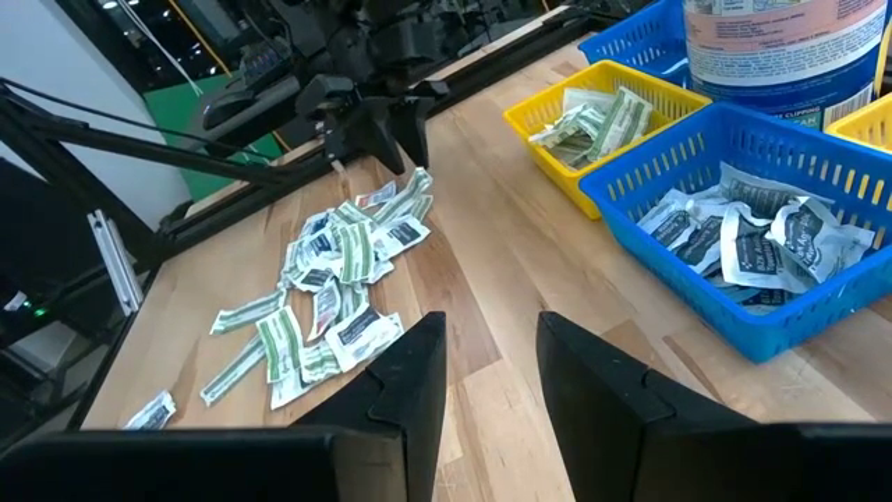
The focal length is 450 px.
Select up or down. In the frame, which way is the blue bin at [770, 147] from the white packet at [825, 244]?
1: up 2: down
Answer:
1: up
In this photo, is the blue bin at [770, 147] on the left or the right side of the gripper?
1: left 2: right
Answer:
2: right
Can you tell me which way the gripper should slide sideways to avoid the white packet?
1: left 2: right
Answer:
1: left
